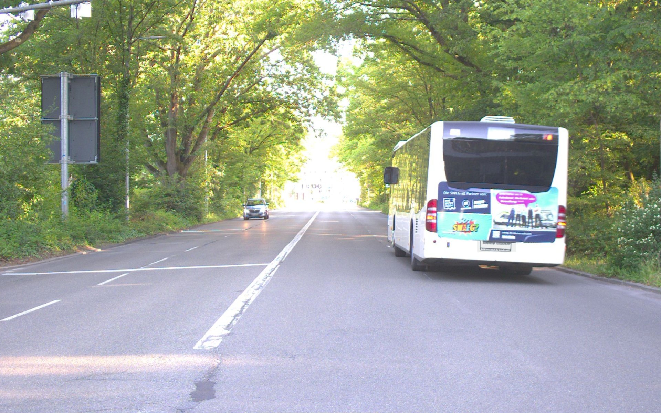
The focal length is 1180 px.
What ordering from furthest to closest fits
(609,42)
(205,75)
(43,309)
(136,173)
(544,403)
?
(205,75), (136,173), (609,42), (43,309), (544,403)

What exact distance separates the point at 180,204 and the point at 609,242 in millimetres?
39748

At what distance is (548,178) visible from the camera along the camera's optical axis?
20.5 m

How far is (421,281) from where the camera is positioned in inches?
826

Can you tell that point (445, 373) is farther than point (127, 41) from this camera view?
No

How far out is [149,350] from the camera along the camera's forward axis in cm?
1184

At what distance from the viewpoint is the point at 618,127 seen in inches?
1064

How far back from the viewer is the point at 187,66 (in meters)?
63.3

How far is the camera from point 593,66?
3045cm

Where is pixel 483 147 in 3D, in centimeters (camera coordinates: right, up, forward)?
(268, 94, 2038)

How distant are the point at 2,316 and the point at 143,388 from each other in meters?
7.28

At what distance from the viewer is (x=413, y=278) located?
21.9 m

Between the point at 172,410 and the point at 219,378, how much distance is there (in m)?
1.65

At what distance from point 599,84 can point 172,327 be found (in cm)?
1531

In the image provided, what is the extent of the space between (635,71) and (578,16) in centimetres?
256

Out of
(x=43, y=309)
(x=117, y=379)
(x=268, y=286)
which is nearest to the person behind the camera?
(x=117, y=379)

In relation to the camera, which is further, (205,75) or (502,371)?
(205,75)

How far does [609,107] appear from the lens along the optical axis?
2809 cm

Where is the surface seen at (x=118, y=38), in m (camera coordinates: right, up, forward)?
(-9.05, 7.01, 50.84)

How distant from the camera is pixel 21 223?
100ft

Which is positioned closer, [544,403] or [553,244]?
[544,403]

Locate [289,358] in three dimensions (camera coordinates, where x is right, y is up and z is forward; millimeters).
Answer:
(-369, -1459, 11083)

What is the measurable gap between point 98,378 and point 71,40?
38265 mm
